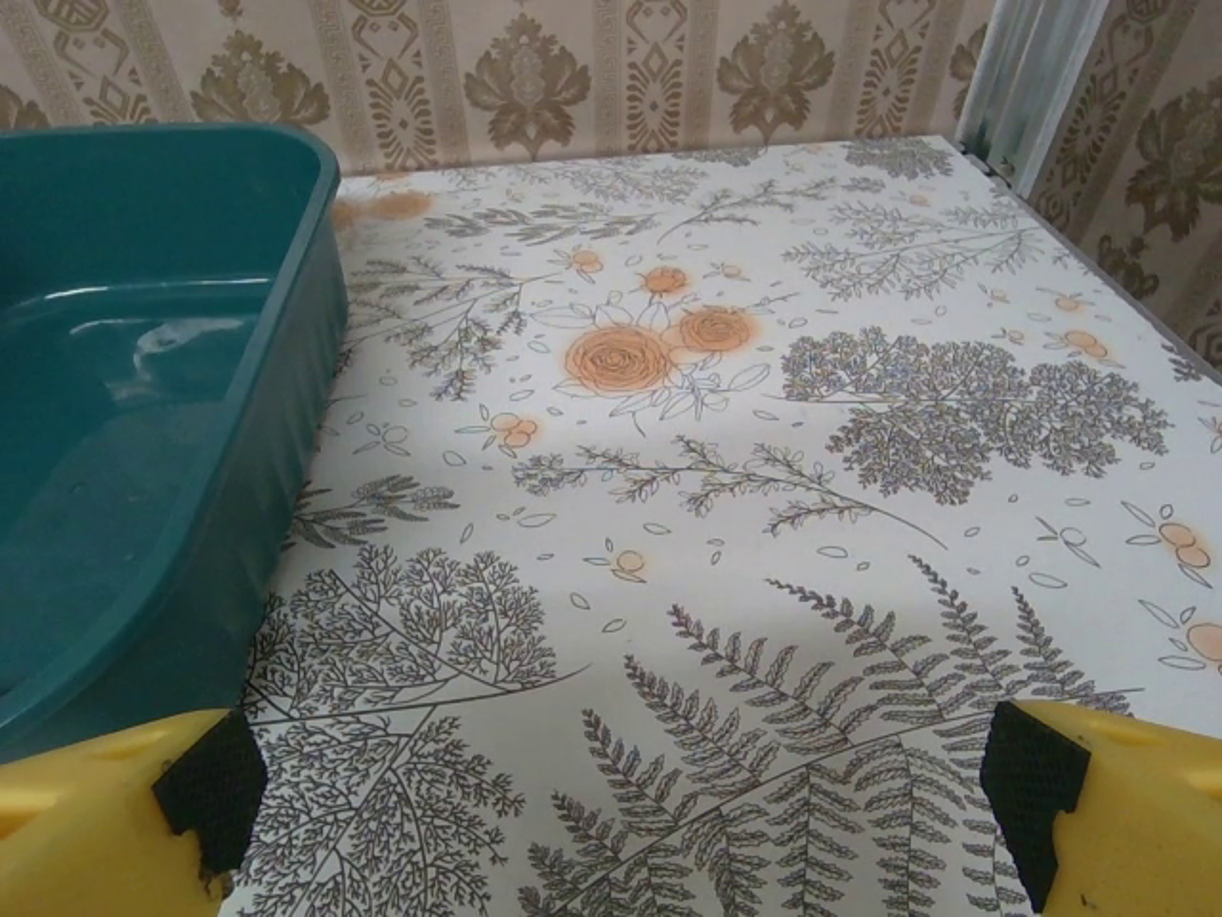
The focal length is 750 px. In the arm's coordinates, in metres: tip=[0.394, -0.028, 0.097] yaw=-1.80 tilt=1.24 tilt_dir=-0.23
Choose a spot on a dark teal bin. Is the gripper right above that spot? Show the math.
Dark teal bin: pixel (134, 402)
Going straight down, the gripper lands: below the image
Gap right in the image ≈ -0.169 m
Gap up in the image ≈ 0.160 m
Image right, in the arm's axes = (cos(yaw), sin(yaw)) = (cos(-1.80), sin(-1.80)) = (-0.227, -0.974)
Image up, in the arm's axes = (-sin(yaw), cos(yaw)) = (0.974, -0.227)
Move = gap right × image right + gap up × image up = -0.169 × (-0.227, -0.974) + 0.160 × (0.974, -0.227) = (0.194, 0.128) m
New position = tip + move = (0.394, -0.028) + (0.194, 0.128) = (0.588, 0.100) m
Length of the move = √(0.194² + 0.128²) = 0.232 m
Lined up (within 0.02 m)? 0.232 ≥ 0.02, so no
